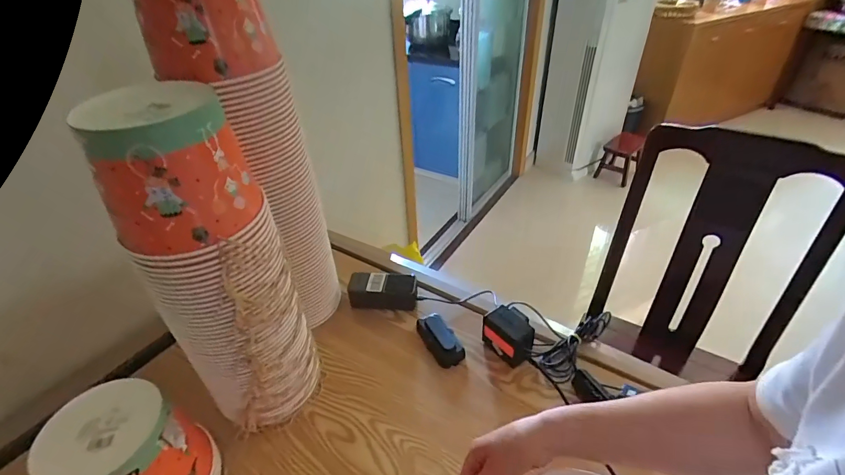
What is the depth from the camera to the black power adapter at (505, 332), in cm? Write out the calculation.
Edge pixels: (487, 313), (529, 356)
True size across the line of sight ≈ 10.2 cm
Apparent size = √((529 - 487)² + (356 - 313)²) = 60 px
Focal length ≈ 410 px
Depth = focal length × true size / apparent size = 410 × 10.2 / 60 = 69.7 cm
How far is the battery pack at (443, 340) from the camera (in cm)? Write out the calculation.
Edge pixels: (424, 316), (457, 365)
True size across the line of sight ≈ 10.5 cm
Apparent size = √((457 - 424)² + (365 - 316)²) = 59 px
Depth = focal length × true size / apparent size = 410 × 10.5 / 59 = 73.0 cm
